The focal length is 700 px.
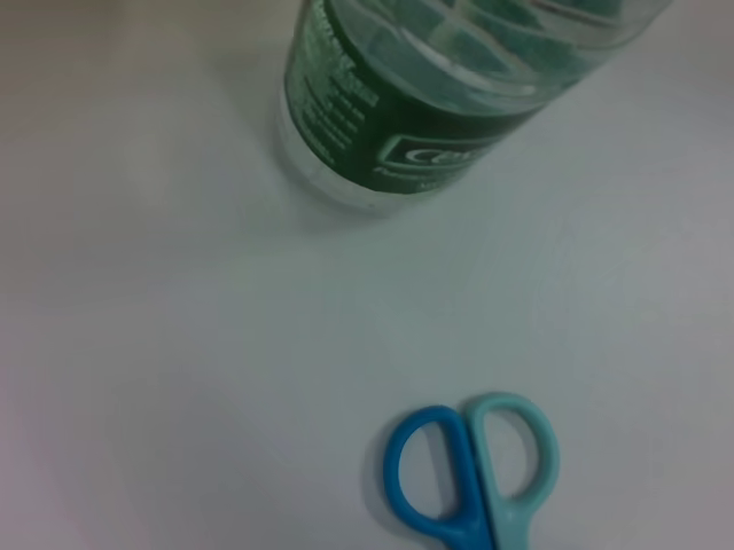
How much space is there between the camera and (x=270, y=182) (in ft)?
0.675

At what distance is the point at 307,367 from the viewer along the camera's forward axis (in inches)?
7.83

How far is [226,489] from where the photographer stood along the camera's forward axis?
0.189m

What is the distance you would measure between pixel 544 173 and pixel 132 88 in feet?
0.422

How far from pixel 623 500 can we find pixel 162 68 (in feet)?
0.616

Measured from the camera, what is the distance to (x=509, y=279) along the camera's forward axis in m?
0.217

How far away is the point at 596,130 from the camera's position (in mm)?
234

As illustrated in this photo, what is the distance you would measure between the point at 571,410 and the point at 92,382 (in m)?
0.139

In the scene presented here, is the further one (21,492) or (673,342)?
(673,342)

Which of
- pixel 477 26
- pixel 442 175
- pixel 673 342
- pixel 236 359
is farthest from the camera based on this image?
pixel 673 342

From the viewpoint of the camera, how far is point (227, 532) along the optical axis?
18.7 cm

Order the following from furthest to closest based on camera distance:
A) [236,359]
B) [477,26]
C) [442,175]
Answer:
[236,359], [442,175], [477,26]

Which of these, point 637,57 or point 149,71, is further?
point 637,57

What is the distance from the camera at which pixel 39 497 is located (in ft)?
0.586

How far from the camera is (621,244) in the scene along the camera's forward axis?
0.748ft

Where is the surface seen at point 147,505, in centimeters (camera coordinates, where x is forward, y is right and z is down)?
(18.4, -5.5, 5.9)

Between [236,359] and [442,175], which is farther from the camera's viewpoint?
[236,359]

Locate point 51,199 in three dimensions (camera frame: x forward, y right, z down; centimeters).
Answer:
(19.1, -8.4, -2.1)

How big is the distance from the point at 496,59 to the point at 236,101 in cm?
11.0

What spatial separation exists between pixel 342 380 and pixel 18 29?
134 mm

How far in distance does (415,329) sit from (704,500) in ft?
0.347

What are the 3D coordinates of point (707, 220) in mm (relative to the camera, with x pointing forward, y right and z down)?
(237, 116, -19)

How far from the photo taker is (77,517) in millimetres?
180
